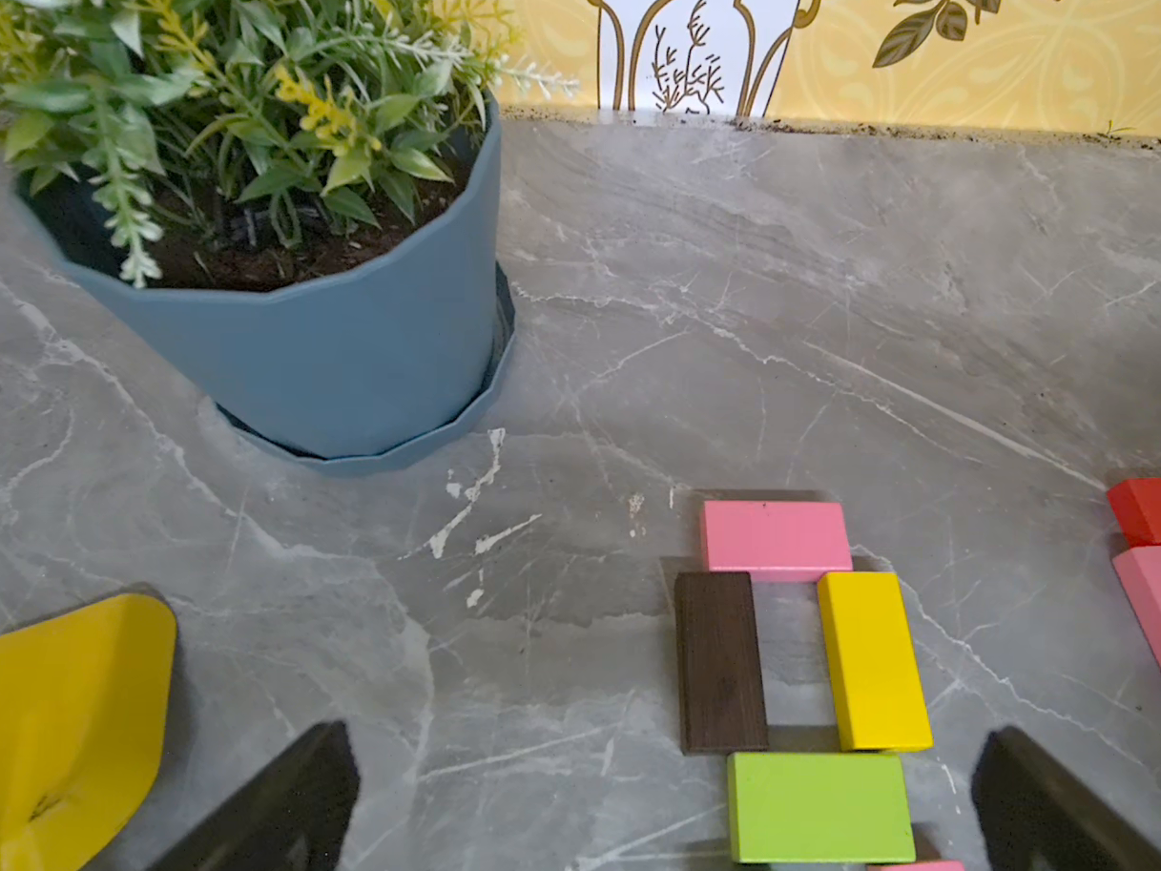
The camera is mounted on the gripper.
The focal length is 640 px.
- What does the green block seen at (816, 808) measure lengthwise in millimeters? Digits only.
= 61
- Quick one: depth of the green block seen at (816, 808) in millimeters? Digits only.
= 215
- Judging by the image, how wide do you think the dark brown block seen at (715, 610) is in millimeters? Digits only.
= 29
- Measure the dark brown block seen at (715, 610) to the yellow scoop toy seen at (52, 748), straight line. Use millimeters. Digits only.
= 213
